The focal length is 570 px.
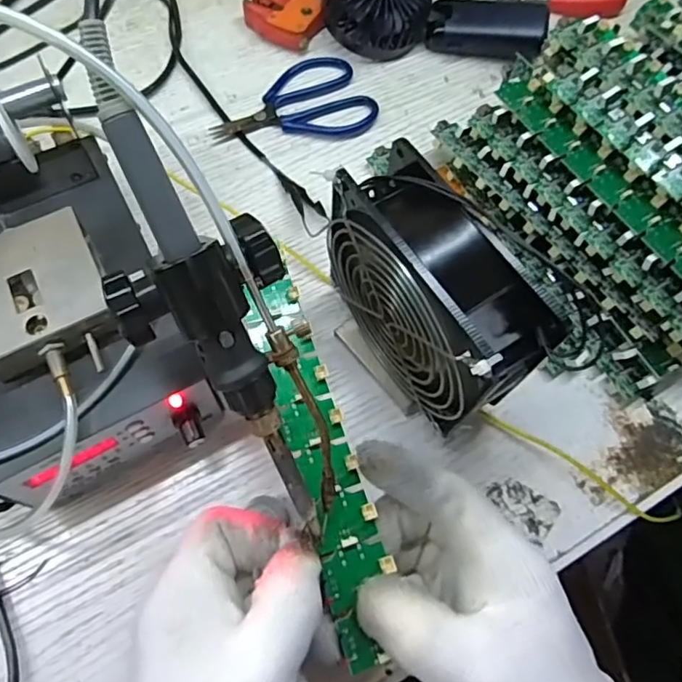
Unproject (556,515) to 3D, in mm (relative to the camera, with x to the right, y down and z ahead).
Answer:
(116, 92, 329)

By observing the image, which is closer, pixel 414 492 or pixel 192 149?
pixel 414 492

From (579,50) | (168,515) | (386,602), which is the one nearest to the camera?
(386,602)

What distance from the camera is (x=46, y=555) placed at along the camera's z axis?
30.9cm

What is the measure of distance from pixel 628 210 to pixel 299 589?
10.88 inches

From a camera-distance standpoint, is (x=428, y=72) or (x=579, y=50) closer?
(x=579, y=50)

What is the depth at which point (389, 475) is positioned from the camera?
258 mm

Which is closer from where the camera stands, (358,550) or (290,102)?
(358,550)

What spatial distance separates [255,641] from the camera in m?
0.22

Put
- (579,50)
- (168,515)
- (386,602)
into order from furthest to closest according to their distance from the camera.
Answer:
(579,50) → (168,515) → (386,602)

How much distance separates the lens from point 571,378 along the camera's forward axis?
0.36 m

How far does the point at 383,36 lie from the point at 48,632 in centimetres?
44.3

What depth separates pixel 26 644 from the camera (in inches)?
11.56

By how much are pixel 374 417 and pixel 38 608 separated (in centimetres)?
20.2

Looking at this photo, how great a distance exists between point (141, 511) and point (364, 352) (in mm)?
153

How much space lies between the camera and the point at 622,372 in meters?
0.35

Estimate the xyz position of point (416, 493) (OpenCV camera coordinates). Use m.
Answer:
(0.031, 0.063, 0.255)

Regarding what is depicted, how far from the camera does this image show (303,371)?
0.935ft

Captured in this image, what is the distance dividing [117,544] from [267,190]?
0.24m

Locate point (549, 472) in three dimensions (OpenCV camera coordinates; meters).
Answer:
(0.116, 0.072, 0.338)

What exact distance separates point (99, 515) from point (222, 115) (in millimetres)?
291

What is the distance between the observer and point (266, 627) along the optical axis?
221mm

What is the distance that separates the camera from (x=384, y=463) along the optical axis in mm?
259
